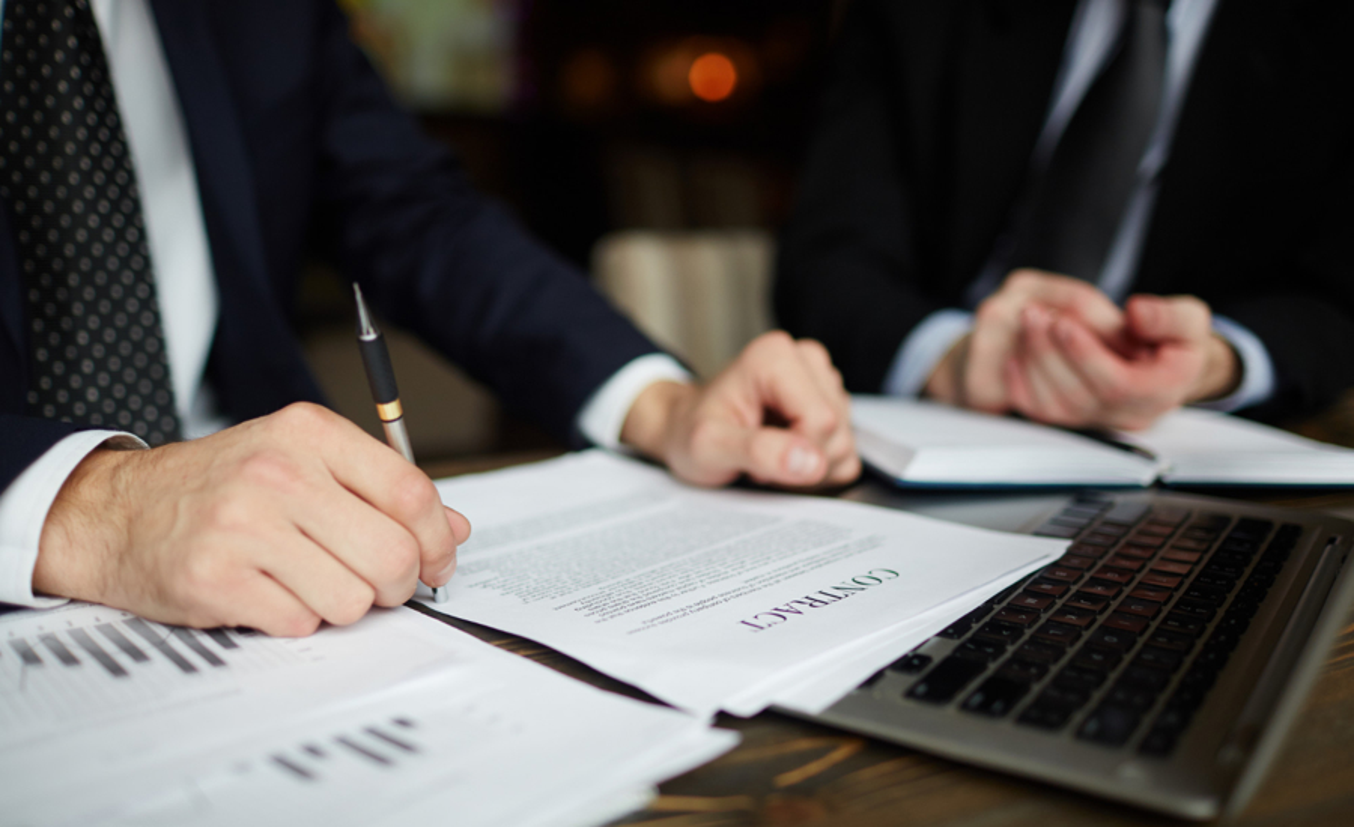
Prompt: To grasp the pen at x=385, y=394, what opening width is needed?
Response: 1.0 cm.

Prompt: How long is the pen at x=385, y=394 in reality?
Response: 13.2 cm.

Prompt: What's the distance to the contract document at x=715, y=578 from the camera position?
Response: 38.1 cm.

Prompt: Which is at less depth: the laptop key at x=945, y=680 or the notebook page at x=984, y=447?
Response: The laptop key.

